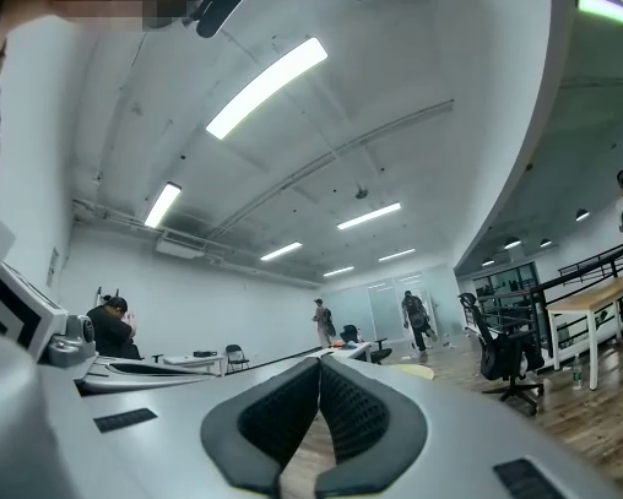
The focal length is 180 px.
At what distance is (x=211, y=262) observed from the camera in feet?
13.955

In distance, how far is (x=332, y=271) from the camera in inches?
266.54

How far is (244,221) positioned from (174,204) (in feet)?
5.417

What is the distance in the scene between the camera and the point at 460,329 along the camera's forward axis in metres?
4.498

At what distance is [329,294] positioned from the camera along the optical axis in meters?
6.766

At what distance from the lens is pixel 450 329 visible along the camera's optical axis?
182.74 inches

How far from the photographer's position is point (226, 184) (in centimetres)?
293.6

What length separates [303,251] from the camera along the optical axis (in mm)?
6764

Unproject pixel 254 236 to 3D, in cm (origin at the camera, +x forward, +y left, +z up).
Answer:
(512.1, 160.6, 39.0)

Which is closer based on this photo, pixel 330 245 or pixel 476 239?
pixel 476 239

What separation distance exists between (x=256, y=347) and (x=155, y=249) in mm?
3692

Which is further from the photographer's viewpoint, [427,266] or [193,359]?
[427,266]

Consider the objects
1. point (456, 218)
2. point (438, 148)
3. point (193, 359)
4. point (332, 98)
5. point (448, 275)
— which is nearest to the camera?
point (332, 98)

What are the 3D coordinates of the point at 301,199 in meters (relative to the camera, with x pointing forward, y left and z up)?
(3.954, 0.229, 1.089)

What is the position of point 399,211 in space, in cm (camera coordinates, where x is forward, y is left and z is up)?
(476.9, -240.3, 108.0)

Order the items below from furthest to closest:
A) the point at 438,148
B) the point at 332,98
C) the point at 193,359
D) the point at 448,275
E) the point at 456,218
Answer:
the point at 448,275, the point at 456,218, the point at 438,148, the point at 193,359, the point at 332,98

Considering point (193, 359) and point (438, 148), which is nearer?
point (193, 359)

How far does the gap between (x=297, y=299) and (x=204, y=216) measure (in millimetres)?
4550

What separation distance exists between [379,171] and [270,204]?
7.708 feet

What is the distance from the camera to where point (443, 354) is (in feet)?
9.821

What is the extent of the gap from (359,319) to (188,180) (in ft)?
20.010

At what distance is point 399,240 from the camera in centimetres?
616.4

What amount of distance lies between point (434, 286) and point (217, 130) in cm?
658.2
